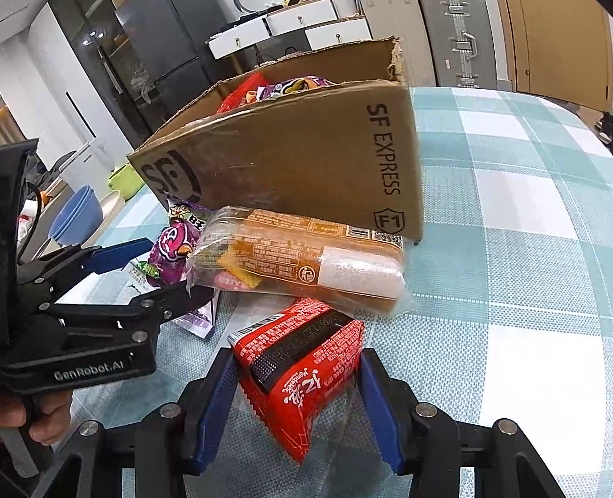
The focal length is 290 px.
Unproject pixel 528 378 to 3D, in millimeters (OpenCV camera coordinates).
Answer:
(107, 57, 97)

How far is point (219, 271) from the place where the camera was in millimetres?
138

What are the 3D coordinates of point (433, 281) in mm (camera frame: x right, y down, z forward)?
(73, 17, 153)

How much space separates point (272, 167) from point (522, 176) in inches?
8.20

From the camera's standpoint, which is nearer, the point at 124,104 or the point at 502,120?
the point at 502,120

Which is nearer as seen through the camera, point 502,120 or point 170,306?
point 170,306

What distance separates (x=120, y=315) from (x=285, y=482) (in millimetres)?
106

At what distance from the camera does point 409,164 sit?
0.134 m

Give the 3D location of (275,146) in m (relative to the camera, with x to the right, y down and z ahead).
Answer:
(-0.016, -0.056, 0.150)

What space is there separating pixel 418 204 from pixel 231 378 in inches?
5.05

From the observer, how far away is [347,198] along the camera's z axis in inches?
6.43

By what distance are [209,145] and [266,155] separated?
3.8 cm

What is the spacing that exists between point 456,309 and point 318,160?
107mm

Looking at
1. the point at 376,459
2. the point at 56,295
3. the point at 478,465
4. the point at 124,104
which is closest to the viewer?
the point at 478,465

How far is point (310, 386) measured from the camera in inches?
3.76

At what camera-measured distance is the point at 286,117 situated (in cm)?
13.3

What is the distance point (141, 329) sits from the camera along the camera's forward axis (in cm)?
10.7

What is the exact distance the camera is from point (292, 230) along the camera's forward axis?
140 millimetres

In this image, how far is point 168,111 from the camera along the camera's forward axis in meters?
2.400

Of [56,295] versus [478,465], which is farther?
[56,295]

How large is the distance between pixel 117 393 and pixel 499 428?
224 mm

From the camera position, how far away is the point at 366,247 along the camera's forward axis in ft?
0.448

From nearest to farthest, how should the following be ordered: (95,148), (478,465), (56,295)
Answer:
(478,465)
(56,295)
(95,148)
